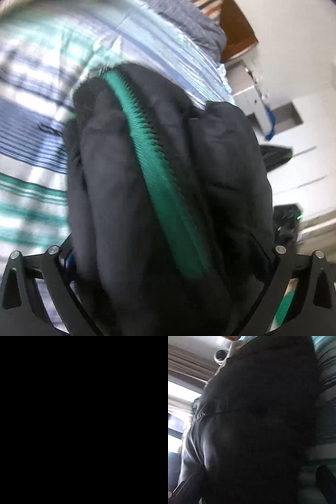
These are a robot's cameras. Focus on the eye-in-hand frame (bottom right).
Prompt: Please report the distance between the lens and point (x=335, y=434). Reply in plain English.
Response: The range from the camera to point (x=335, y=434) is 11.9cm.

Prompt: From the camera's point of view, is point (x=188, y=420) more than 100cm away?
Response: yes

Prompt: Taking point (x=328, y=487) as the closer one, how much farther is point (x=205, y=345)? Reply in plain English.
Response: With point (x=328, y=487) set to zero depth, point (x=205, y=345) sits at 184.7cm.

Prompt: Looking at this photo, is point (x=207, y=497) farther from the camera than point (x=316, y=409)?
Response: no

